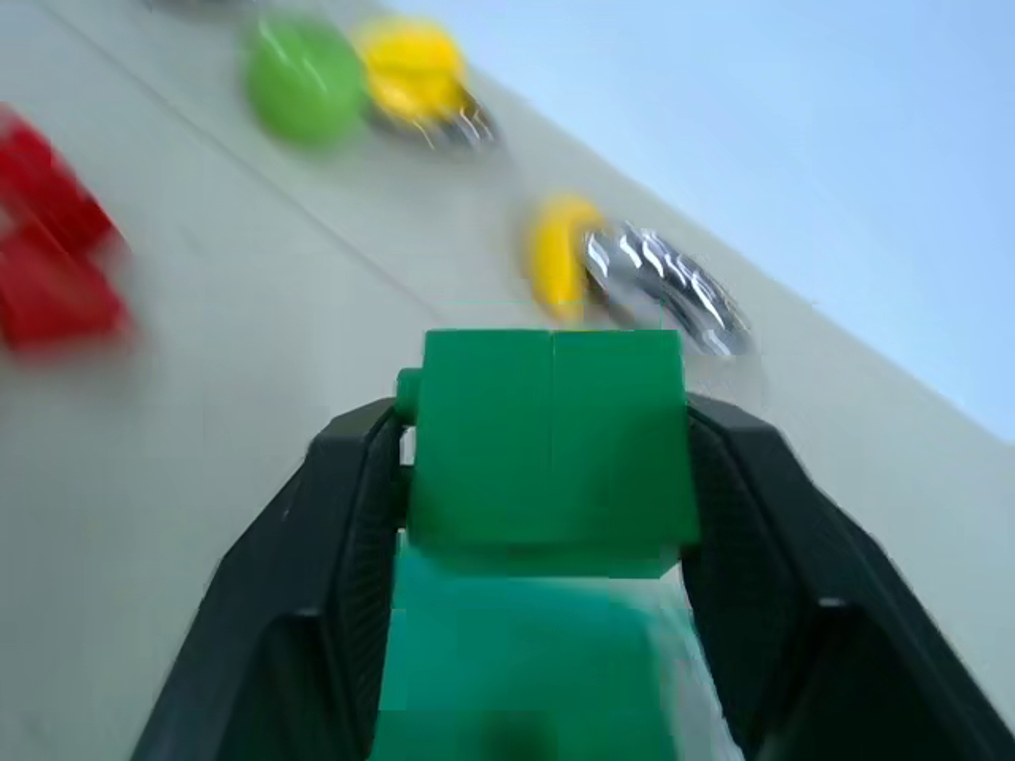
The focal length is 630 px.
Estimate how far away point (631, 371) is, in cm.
9.2
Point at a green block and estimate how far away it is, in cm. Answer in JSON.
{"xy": [551, 468], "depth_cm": 8.6}
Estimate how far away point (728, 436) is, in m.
0.078
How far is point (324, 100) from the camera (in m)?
0.407
